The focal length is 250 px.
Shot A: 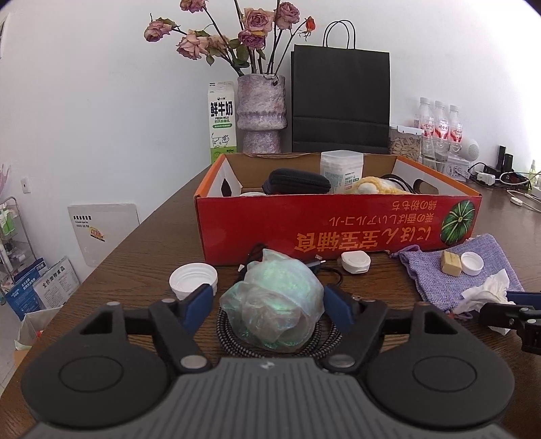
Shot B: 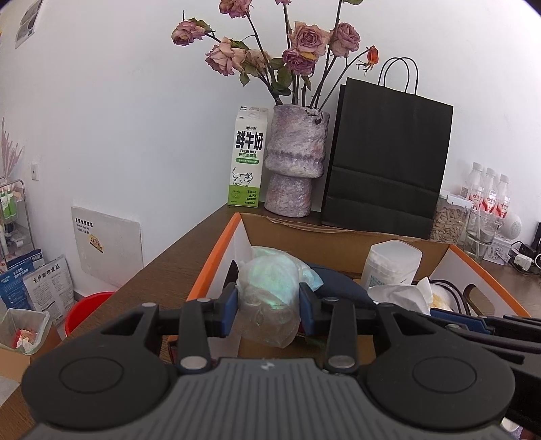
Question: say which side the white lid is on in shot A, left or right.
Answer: left

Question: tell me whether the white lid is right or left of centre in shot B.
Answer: right

